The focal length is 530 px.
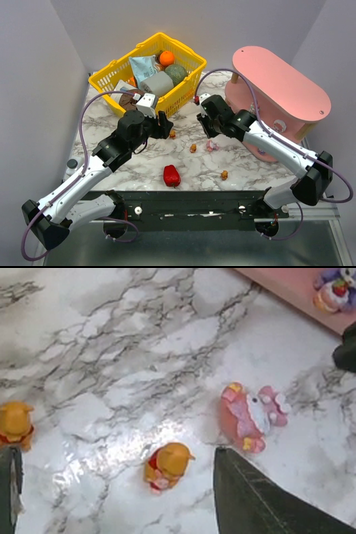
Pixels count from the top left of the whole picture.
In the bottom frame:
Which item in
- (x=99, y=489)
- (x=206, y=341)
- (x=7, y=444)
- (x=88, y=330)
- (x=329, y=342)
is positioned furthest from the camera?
(x=329, y=342)

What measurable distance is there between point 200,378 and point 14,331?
165 mm

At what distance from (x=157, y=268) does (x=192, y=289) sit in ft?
0.13

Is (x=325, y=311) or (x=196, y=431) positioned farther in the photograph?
(x=325, y=311)

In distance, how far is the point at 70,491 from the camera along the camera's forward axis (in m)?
0.40

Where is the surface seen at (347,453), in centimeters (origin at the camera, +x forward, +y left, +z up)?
(49.8, -15.5, -4.9)

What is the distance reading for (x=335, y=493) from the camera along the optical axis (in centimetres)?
48.0

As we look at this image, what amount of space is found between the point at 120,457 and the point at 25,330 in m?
0.13

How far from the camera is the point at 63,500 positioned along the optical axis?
395mm

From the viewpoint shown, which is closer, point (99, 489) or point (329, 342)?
point (99, 489)

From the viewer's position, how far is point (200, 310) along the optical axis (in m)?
0.49

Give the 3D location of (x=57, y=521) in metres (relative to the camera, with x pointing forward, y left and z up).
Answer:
(0.389, 0.090, -0.090)

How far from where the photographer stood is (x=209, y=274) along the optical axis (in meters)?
0.51

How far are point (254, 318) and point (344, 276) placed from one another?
88 mm

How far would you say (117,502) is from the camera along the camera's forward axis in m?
0.41

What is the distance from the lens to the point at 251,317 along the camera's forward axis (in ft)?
1.68

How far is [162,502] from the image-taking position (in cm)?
42.2
